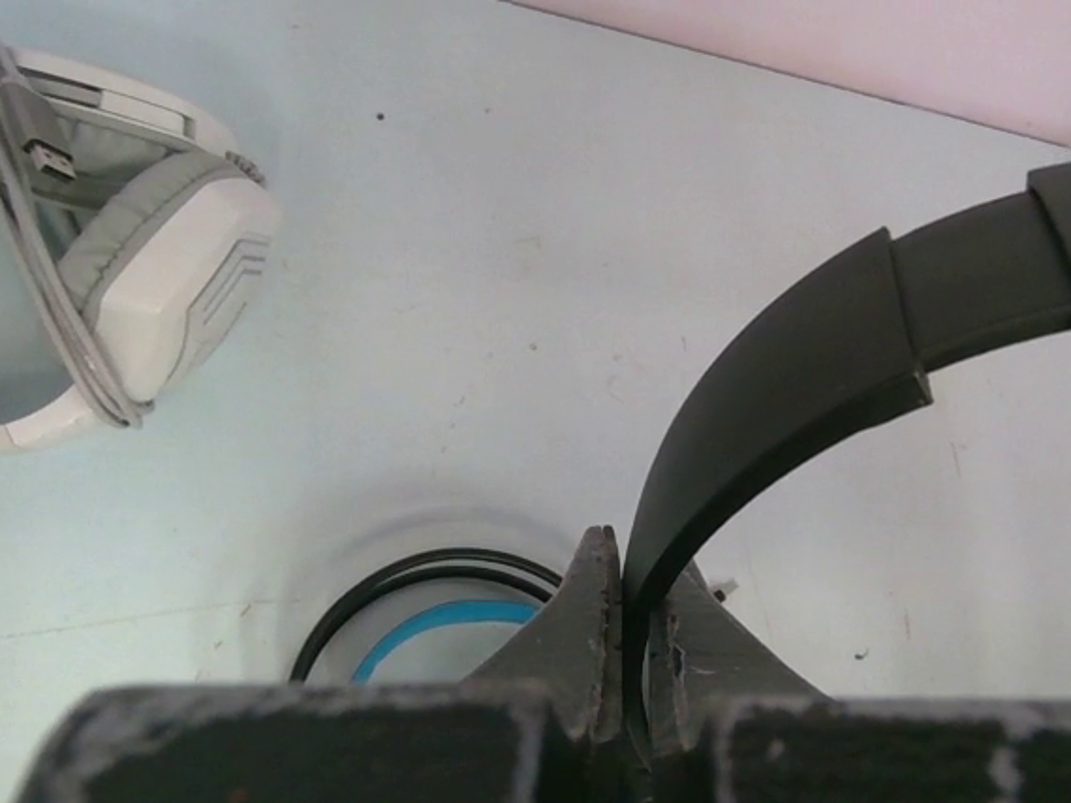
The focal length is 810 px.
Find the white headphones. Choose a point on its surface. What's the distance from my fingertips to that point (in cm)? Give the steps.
Where the fingertips would meet: pixel (639, 549), depth ≈ 14.9 cm
White headphones: pixel (123, 170), depth ≈ 33.4 cm
Forward = object depth - fingertip depth = 33.4 - 14.9 = 18.5 cm
Right of the fingertips ≈ -21.9 cm
Down from the fingertips ≈ -13.6 cm
Distance = √(forward² + right² + down²) = √(18.5² + (-21.9)² + (-13.6)²) = 31.7 cm
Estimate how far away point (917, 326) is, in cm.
7.8
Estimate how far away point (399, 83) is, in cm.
49.7
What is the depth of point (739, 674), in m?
0.083
